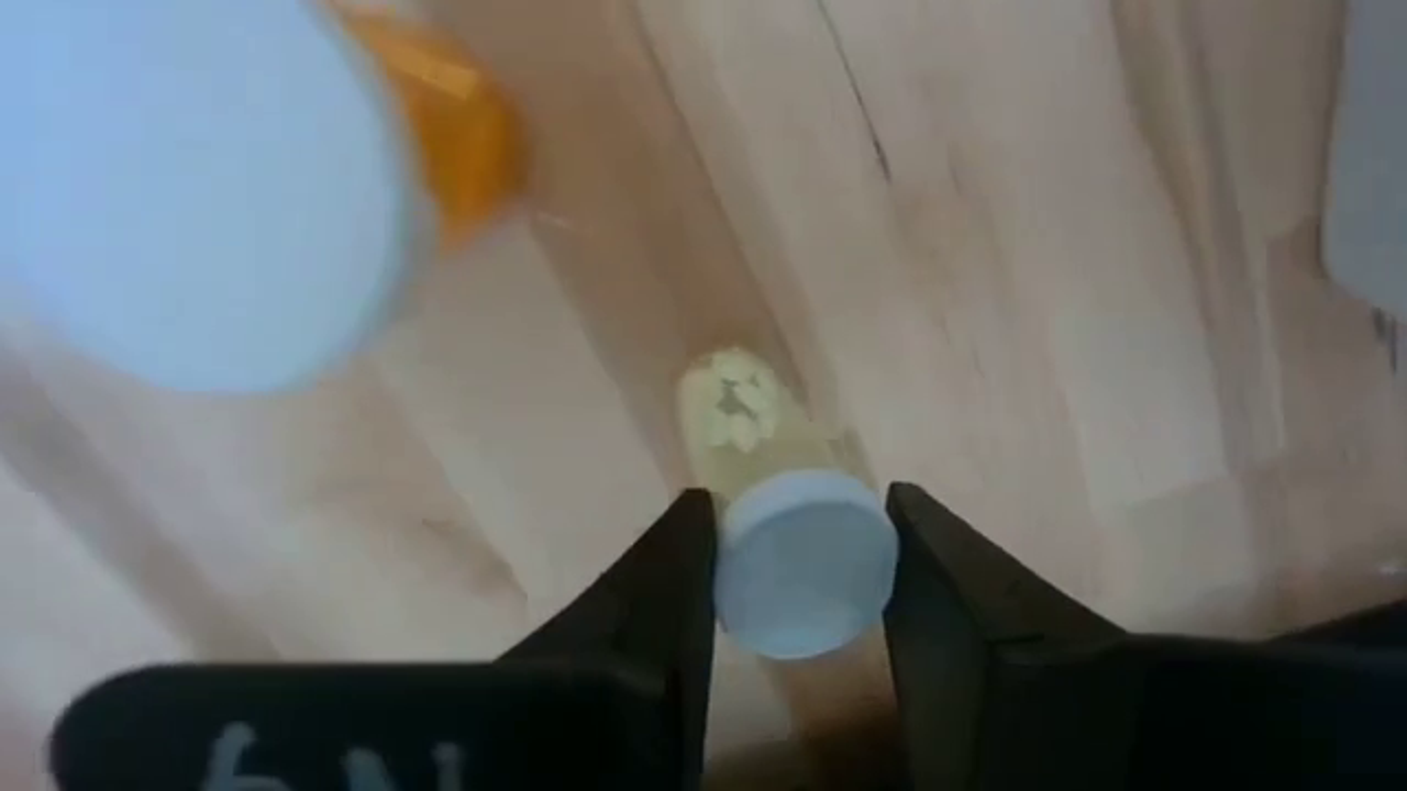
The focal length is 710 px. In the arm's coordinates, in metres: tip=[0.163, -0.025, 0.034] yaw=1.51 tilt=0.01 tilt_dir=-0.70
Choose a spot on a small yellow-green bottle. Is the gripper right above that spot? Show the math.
Small yellow-green bottle: at (761, 440)
Going straight down, the gripper lands at: (780, 519)
Gap right in the image ≈ -0.003 m
Gap up in the image ≈ 0.009 m
Image right, in the arm's axes = (cos(yaw), sin(yaw)) = (cos(1.51), sin(1.51)) = (0.061, 0.998)
Image up, in the arm's axes = (-sin(yaw), cos(yaw)) = (-0.998, 0.061)
Move = gap right × image right + gap up × image up = -0.003 × (0.061, 0.998) + 0.009 × (-0.998, 0.061) = (-0.009, -0.002) m
New position = tip + move = (0.163, -0.025) + (-0.009, -0.002) = (0.154, -0.027) m
Length of the move = √((-0.009)² + (-0.002)²) = 0.009 m
Lined up (within 0.02 m)? 0.009 < 0.02, so yes
